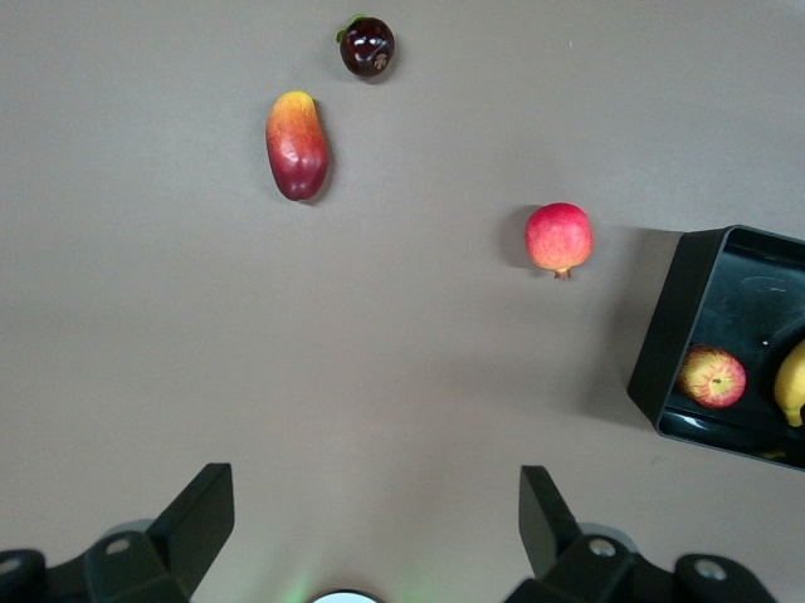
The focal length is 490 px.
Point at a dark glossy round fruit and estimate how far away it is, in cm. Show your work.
Position in the image: (367, 38)
Endpoints: (347, 66), (387, 26)
Apparent span = √((387 - 347)² + (66 - 26)²) = 57 px
Physical span ≈ 6.0 cm
Depth = focal length × physical span / apparent span = 490 × 6.0 / 57 = 51.6 cm
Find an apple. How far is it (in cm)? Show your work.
Position in the image: (711, 377)
Endpoints: (703, 406), (722, 350)
Apparent span = √((722 - 703)² + (406 - 350)²) = 59 px
Physical span ≈ 6.9 cm
Depth = focal length × physical span / apparent span = 490 × 6.9 / 59 = 57.3 cm
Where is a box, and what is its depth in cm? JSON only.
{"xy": [733, 289], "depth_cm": 60.9}
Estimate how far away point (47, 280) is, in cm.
63.2
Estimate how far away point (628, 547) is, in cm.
10.5
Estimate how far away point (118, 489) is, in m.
0.68
